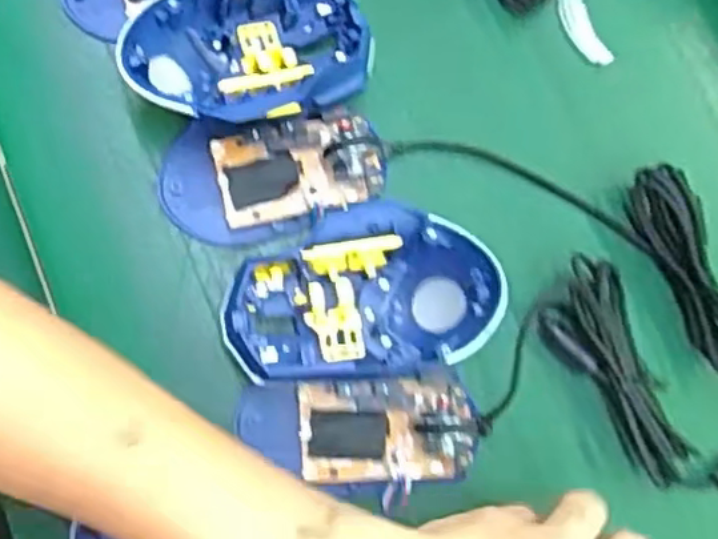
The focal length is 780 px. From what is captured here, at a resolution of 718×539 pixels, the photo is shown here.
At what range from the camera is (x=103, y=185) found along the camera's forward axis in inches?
14.69

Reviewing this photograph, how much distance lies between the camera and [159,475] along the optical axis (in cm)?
24.8

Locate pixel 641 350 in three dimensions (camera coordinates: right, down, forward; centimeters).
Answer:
(13.0, 3.8, 39.9)

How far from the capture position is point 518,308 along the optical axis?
1.280 ft

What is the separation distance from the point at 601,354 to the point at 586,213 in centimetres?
7.0

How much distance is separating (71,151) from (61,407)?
16.7 centimetres

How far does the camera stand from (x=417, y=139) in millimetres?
400

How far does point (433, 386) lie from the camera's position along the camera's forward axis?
1.231ft

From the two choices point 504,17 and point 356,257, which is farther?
point 504,17

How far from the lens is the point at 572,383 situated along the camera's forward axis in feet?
1.294

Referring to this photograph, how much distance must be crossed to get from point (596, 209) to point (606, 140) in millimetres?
36

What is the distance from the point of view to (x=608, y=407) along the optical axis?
39.2 centimetres

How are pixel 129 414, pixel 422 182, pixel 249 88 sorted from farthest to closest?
1. pixel 422 182
2. pixel 249 88
3. pixel 129 414

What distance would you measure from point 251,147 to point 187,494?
18.6 centimetres

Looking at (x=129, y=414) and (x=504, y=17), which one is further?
(x=504, y=17)

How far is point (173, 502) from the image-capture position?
0.246 meters

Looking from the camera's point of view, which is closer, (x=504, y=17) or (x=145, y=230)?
(x=145, y=230)

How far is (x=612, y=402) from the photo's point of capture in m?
0.388

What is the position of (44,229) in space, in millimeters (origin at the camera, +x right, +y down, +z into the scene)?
(-157, -20, 368)

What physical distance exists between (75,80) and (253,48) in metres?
0.092

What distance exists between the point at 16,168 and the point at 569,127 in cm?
27.9

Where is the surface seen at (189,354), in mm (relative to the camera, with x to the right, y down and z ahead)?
(-83, 41, 371)

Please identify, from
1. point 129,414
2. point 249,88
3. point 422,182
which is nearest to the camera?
point 129,414
